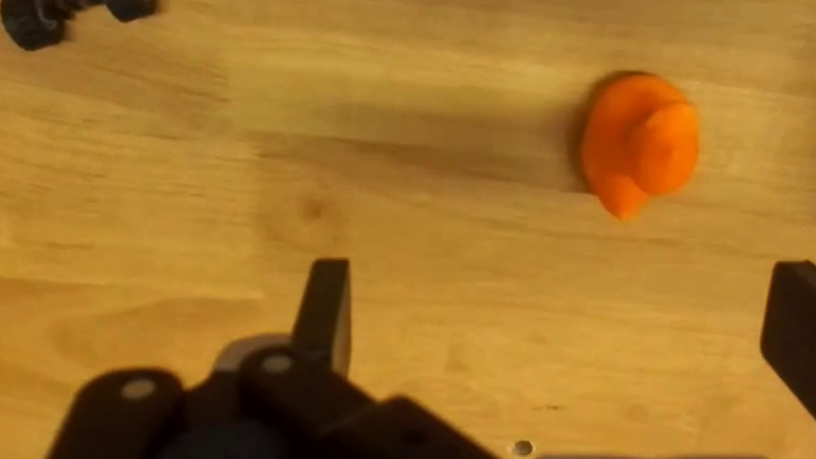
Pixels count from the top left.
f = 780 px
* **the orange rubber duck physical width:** 0.05 m
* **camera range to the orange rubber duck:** 0.26 m
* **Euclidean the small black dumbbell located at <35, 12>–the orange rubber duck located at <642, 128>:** 0.22 m
